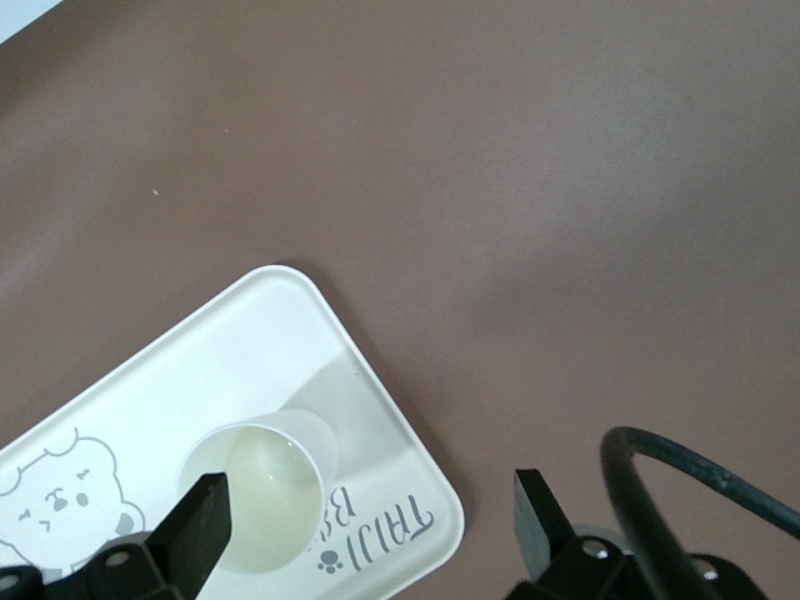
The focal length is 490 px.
**Question:** Scanning this image right to left, as in Arabic, would you reach the white cup located at (279, 456) after or before the centre?
**Answer:** After.

**Question:** If a plan requires the white cup located at (279, 456) to be left of the gripper in the camera view, is that requirement met?
**Answer:** Yes.

**Question:** Suppose the arm on whichever side of the frame is closer handles the tray located at (90, 478). Is that the left-side arm?
**Answer:** Yes.

